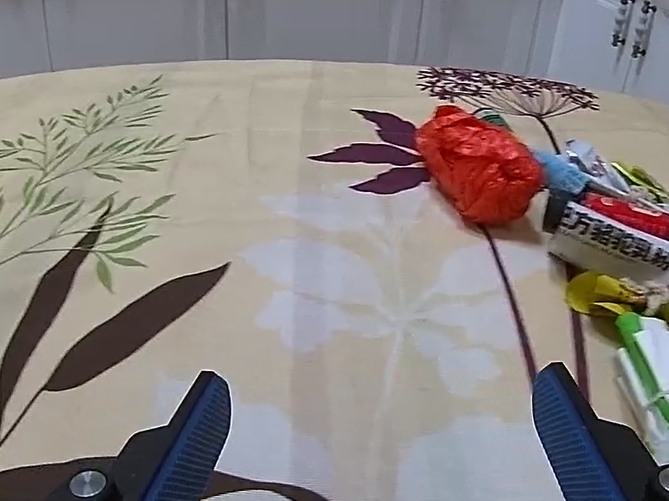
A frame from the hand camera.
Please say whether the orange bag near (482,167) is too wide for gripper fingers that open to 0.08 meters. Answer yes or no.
No
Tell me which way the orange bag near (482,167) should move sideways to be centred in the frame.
Left
